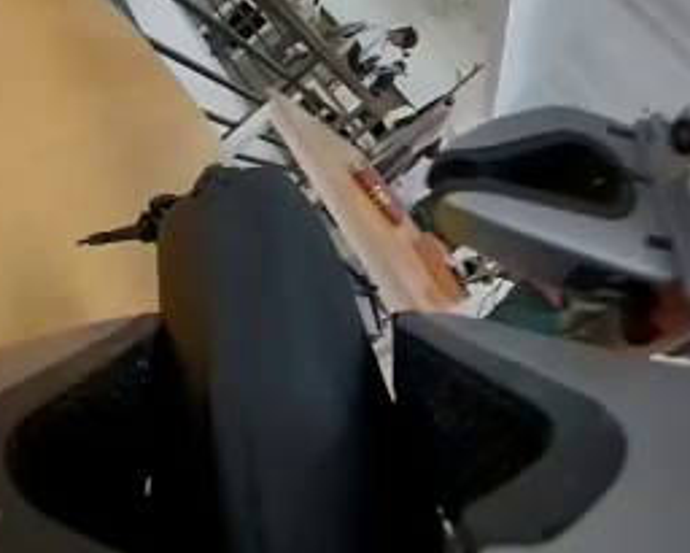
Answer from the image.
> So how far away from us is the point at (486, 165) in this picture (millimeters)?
Depth: 172 mm.
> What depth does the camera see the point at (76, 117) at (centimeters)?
About 34.7 cm.
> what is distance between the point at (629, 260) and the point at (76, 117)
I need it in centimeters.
Around 46.4 cm, point to point.
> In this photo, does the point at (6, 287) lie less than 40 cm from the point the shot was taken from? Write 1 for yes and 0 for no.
1
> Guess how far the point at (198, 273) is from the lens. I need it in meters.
Looks like 0.094 m.
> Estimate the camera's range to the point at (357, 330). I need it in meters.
Looks like 0.097 m.
